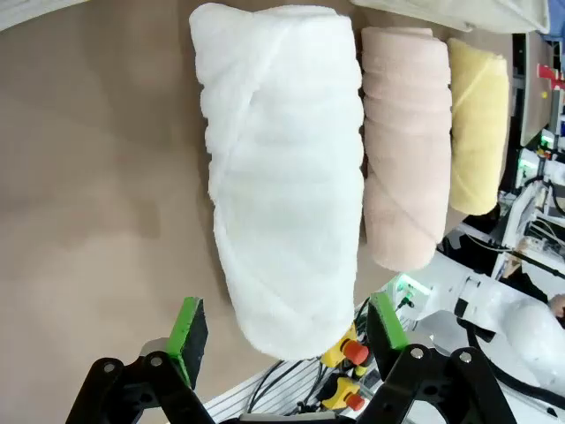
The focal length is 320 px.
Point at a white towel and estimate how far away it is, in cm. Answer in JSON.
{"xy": [283, 168], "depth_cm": 14.2}
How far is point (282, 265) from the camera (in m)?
0.164
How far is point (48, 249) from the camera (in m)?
0.144
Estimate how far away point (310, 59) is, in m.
0.123
